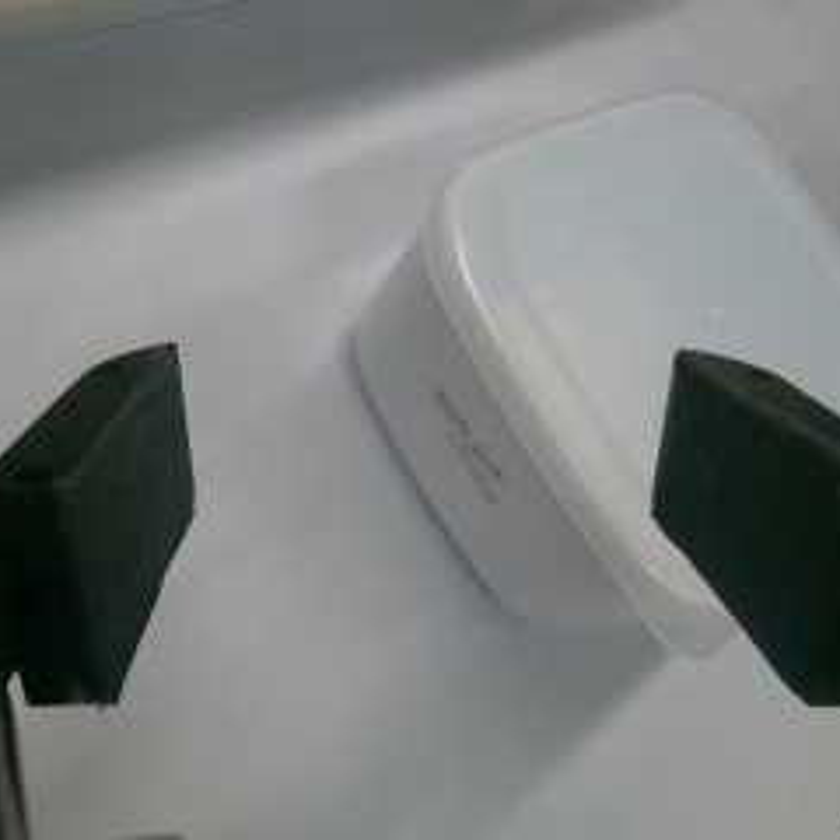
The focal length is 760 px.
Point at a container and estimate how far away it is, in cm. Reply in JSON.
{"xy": [649, 351], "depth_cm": 16.3}
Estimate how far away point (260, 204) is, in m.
0.214
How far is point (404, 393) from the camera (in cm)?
18.6
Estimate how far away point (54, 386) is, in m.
0.174
